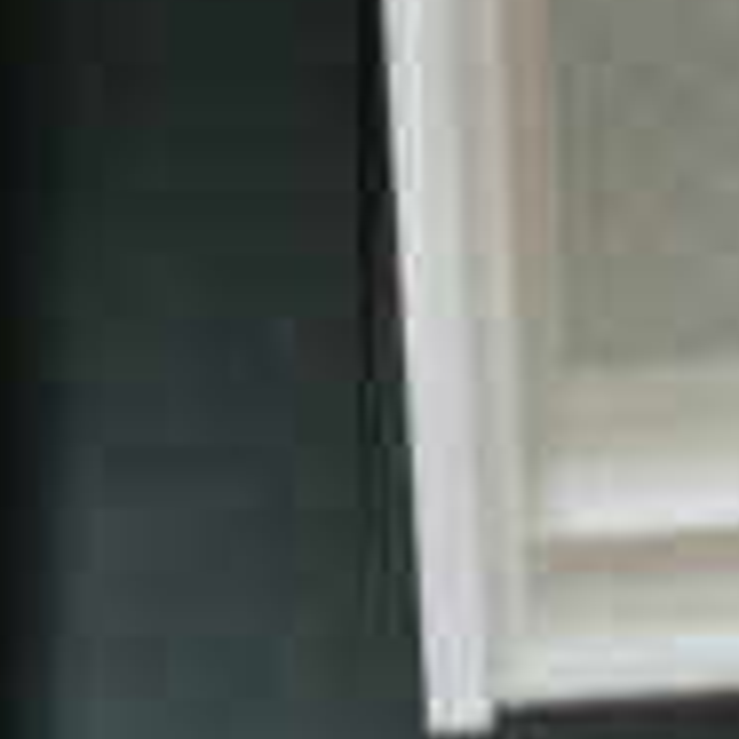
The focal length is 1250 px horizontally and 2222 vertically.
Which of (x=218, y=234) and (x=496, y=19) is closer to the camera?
(x=496, y=19)

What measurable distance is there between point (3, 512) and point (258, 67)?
5.6 cm

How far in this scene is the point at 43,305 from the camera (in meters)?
0.194

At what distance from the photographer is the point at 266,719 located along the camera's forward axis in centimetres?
19.7

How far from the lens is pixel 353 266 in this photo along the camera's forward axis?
0.600ft

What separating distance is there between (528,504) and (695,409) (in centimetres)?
5.5

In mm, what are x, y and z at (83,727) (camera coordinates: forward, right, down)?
(203, -43, 31)

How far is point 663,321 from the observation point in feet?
0.565

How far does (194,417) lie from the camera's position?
19.2 cm

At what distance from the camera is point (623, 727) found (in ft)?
0.606

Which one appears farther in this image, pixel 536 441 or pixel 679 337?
pixel 679 337

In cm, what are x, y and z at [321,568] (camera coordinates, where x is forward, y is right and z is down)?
(19.1, -0.7, 1.7)

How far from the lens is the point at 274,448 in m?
0.190

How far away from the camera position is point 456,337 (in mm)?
120

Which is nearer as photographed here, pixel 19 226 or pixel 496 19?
pixel 496 19

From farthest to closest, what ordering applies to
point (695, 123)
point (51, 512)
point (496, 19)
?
point (51, 512) → point (695, 123) → point (496, 19)

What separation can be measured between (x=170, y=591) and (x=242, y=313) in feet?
0.091

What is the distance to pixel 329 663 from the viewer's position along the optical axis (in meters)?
0.193

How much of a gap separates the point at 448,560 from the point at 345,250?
6.5 cm

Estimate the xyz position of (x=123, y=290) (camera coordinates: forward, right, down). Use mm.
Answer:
(191, -35, -7)

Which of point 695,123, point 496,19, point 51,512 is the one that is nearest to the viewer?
point 496,19

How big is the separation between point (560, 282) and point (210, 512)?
0.186 feet
